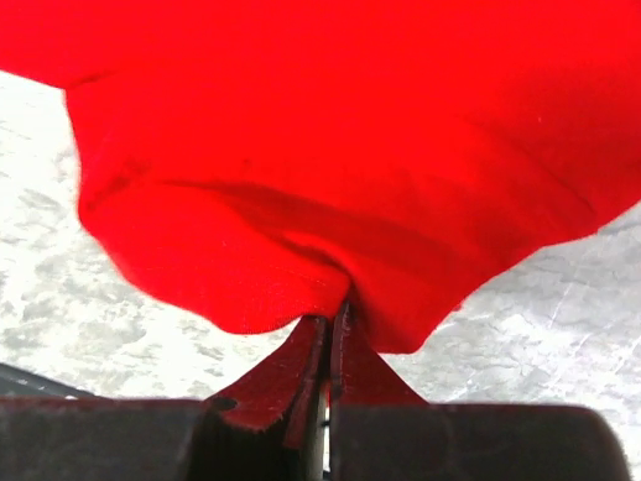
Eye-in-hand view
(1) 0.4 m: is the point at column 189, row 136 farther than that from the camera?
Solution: no
